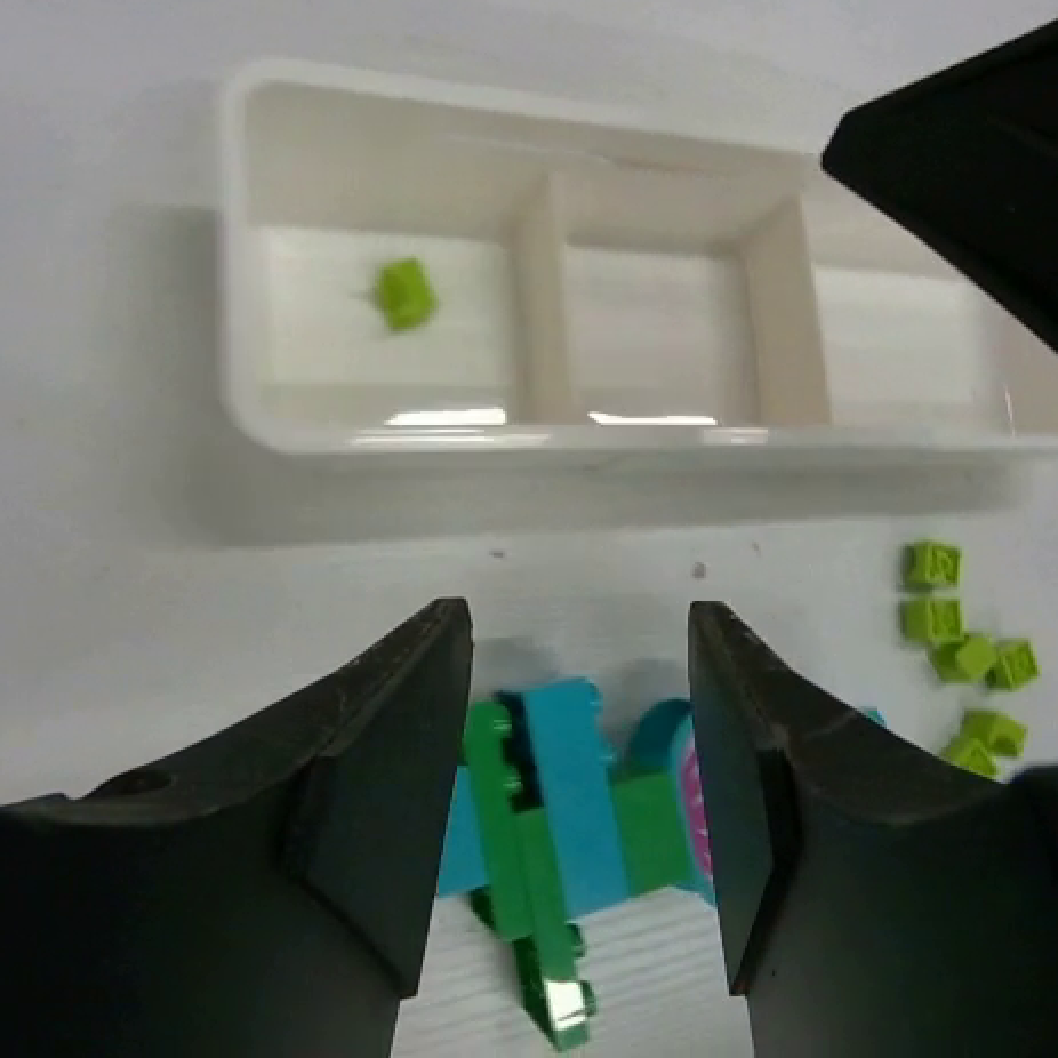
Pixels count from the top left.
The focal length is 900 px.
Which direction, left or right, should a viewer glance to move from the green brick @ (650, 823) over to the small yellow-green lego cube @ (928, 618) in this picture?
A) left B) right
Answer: B
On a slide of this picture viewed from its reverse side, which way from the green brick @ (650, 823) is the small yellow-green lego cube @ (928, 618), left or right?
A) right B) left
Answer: B
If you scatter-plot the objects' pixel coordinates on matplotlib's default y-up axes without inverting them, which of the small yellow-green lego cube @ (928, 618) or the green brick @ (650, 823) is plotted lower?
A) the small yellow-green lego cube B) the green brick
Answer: A
